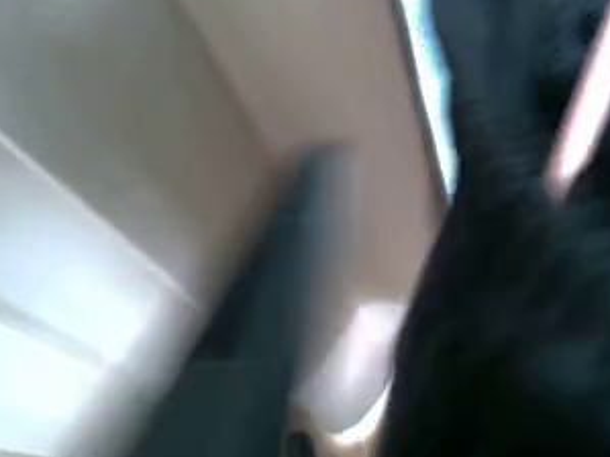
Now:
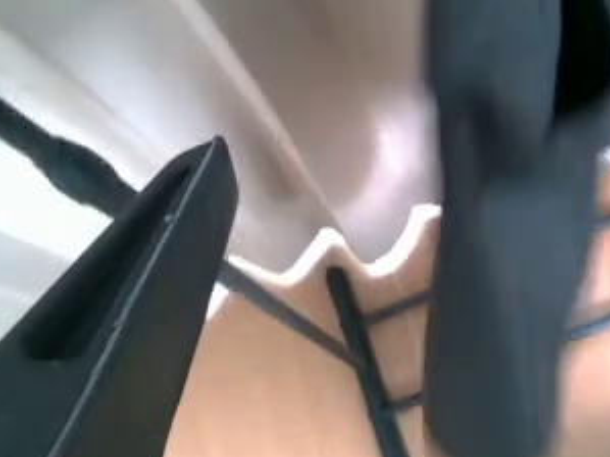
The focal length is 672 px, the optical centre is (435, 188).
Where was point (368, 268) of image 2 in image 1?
[335, 437]
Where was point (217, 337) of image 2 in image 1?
out of view
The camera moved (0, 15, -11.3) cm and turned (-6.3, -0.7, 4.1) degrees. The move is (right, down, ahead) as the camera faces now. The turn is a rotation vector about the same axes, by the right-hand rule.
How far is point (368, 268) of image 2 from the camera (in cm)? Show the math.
Match in image 1: (335, 437)
Lens distortion: small
Without the rotation = (335, 437) rotated by (6.3, 0.7, -4.1) degrees = (361, 362)
Disparity in y = 362 - 268 = 94 px
Pixels from centre = 362 - 188 = 174 px
Depth = (focal length * move down - pixels from centre * move ahead) / disparity = (672 * 15 - 174 * (-11.3)) / 94 = (10080 - (-1966.2)) / 94 = 12046.2 / 94 = 128.2 cm
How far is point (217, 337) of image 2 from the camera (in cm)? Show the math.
Match in image 1: out of view, so can't triangulate
Depth by eye ~ 129.9 cm
